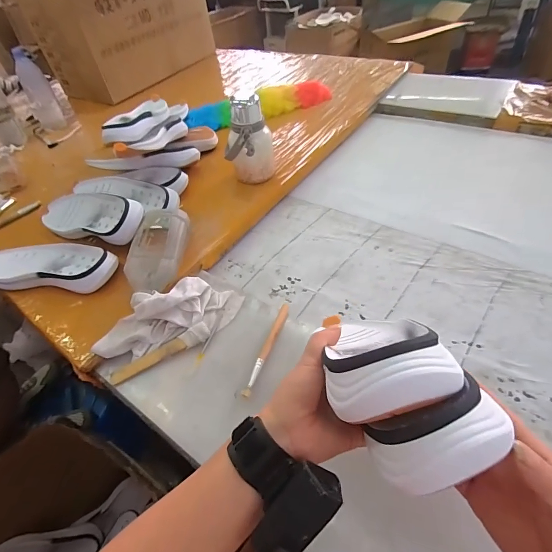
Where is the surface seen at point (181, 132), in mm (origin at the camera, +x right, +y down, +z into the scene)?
(-253, -382, 920)

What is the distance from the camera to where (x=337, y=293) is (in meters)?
0.64

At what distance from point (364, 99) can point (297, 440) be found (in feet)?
3.65

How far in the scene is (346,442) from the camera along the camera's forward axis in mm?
292

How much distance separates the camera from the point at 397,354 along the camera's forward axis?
0.23m

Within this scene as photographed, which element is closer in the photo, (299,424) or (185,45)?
(299,424)

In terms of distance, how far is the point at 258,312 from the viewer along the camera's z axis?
58.6 cm

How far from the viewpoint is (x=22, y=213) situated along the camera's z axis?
0.86 meters

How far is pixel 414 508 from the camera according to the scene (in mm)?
437

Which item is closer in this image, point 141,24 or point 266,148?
point 266,148

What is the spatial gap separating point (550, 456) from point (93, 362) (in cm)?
56.7

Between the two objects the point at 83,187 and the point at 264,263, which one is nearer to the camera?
the point at 264,263

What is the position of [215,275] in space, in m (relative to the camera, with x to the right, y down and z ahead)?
(-0.119, 0.000, 0.677)

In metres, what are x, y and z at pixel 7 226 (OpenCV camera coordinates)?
(-0.671, -0.122, 0.861)

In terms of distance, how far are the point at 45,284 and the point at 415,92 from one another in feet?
3.76

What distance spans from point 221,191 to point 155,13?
1068 millimetres

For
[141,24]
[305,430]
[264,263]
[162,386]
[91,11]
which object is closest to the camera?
[305,430]

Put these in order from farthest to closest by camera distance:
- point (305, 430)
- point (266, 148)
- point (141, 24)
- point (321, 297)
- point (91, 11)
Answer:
point (141, 24) → point (91, 11) → point (266, 148) → point (321, 297) → point (305, 430)

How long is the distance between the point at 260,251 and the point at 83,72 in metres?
1.22

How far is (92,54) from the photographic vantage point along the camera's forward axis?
1.28 m

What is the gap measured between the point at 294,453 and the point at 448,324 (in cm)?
42.2

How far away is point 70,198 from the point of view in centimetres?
79.1

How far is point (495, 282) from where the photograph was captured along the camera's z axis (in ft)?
2.01
